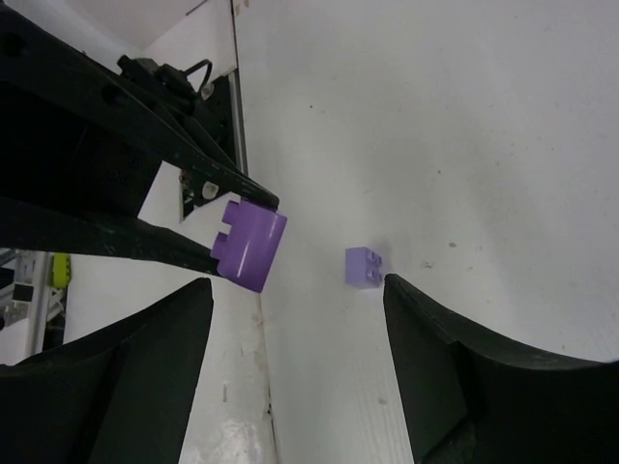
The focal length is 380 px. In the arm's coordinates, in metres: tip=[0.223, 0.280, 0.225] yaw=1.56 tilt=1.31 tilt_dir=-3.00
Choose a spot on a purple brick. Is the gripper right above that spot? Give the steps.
Purple brick: pixel (364, 263)
Where the gripper would land: (427, 339)
Error right in the image: about -0.040 m
Error up in the image: about 0.064 m
Image right, in the arm's axes = (cos(yaw), sin(yaw)) = (cos(1.56), sin(1.56)) = (0.011, 1.000)
Image up, in the arm's axes = (-sin(yaw), cos(yaw)) = (-1.000, 0.011)
Move = error right * image right + error up * image up = -0.040 * (0.011, 1.000) + 0.064 * (-1.000, 0.011) = (-0.064, -0.039) m
New position = tip + move = (0.223, 0.280) + (-0.064, -0.039) = (0.159, 0.241) m
Distance to move = sqrt((-0.064)^2 + (-0.039)^2) = 0.075 m
Lined up (within 0.02 m)? 0.075 >= 0.02, so no
